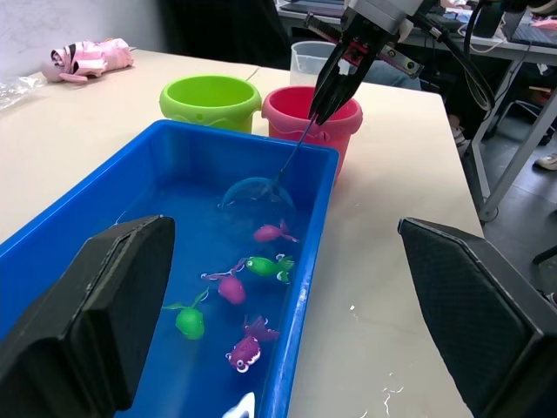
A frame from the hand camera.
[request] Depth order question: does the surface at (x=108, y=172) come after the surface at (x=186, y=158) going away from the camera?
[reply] no
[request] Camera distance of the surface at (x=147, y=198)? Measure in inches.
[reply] 13.5
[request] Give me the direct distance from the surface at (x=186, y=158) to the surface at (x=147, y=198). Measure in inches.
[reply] 2.4
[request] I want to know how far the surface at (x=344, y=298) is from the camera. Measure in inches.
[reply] 11.3
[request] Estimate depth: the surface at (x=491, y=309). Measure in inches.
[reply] 2.5
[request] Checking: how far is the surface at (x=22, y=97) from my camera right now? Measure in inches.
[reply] 22.8
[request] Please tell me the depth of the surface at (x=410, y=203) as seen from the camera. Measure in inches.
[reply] 16.2
